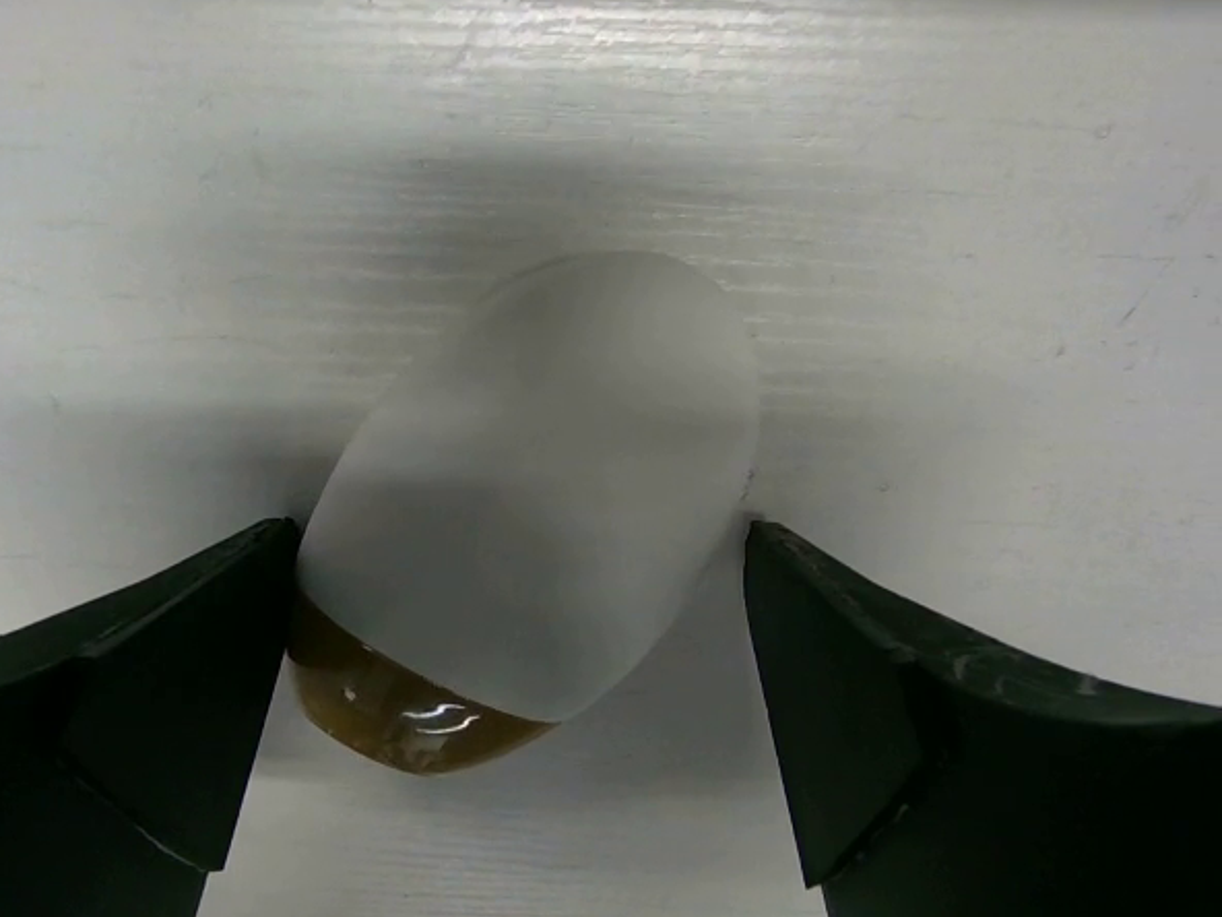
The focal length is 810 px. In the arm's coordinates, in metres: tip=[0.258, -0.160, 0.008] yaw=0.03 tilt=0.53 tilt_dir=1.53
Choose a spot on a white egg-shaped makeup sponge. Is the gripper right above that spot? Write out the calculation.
White egg-shaped makeup sponge: at (523, 517)
Going straight down, the gripper lands at: (516, 538)
Offset right in the picture ≈ 0.001 m
Offset up in the picture ≈ 0.008 m
Picture right, in the arm's axes = (cos(yaw), sin(yaw)) = (cos(0.03), sin(0.03)) = (1.000, 0.030)
Picture up, in the arm's axes = (-sin(yaw), cos(yaw)) = (-0.030, 1.000)
Move = offset right × picture right + offset up × picture up = 0.001 × (1.000, 0.030) + 0.008 × (-0.030, 1.000) = (0.001, 0.008) m
Goal = tip + move = (0.258, -0.160) + (0.001, 0.008) = (0.259, -0.152) m
Distance to move = √(0.001² + 0.008²) = 0.008 m
Lined up (within 0.02 m)? 0.008 < 0.02, so yes
